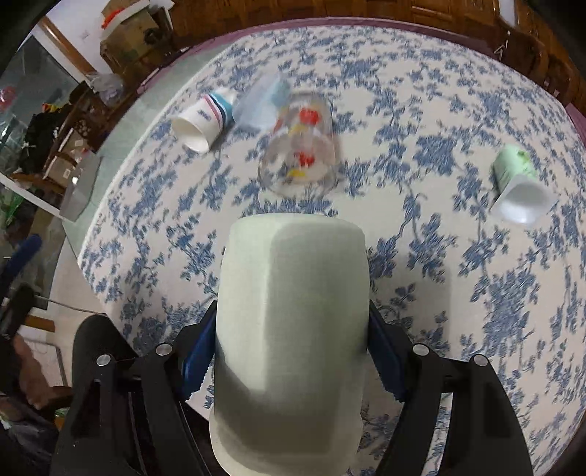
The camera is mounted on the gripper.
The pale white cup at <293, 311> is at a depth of 77 mm.
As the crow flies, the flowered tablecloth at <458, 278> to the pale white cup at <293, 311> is 157 mm.
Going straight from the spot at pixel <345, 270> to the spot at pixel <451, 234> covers 143 mm.
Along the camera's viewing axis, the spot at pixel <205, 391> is 176 mm out.
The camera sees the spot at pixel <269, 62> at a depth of 346 mm.
